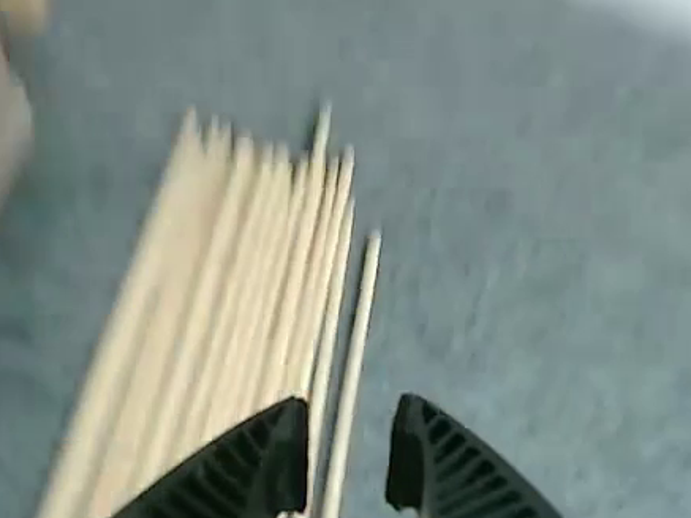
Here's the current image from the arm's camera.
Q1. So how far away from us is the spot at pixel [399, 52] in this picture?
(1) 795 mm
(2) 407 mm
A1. 2

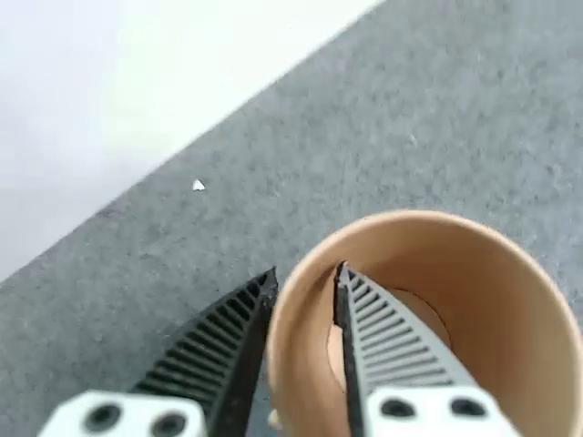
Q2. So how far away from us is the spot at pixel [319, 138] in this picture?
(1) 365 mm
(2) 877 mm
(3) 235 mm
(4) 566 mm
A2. 1

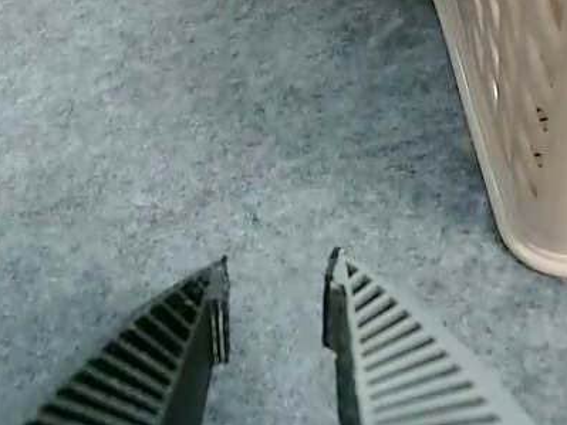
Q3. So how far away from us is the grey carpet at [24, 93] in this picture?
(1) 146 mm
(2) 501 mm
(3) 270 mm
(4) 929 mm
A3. 3

